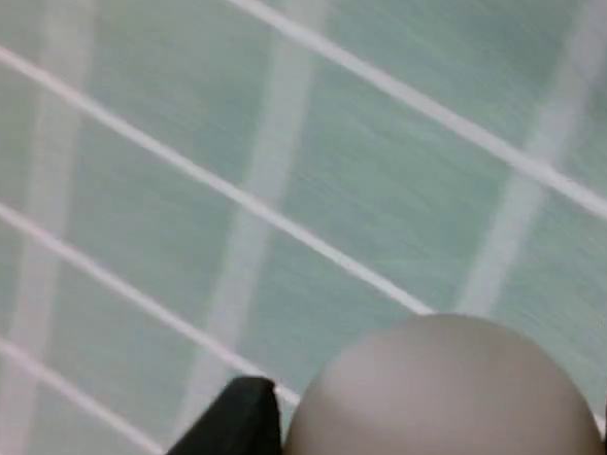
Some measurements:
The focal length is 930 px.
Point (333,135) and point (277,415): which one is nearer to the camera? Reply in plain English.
Of point (333,135) and point (277,415), nearest the camera position is point (277,415).
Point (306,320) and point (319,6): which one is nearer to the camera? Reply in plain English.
Of point (306,320) and point (319,6), nearest the camera position is point (319,6).
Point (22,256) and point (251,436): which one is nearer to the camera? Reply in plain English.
Of point (22,256) and point (251,436), nearest the camera position is point (251,436).
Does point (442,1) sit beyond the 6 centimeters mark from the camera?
yes
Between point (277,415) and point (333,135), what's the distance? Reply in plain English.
Measured in 3D, the distance from point (277,415) to point (333,135) is 7.9 centimeters.
